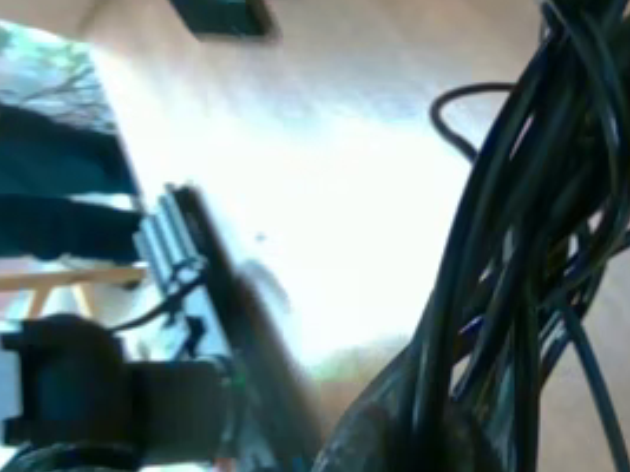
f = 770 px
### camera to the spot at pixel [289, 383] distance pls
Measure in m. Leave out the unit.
0.510

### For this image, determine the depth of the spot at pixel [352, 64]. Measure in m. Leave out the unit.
0.495

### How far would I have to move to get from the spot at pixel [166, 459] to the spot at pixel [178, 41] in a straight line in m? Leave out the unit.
0.385

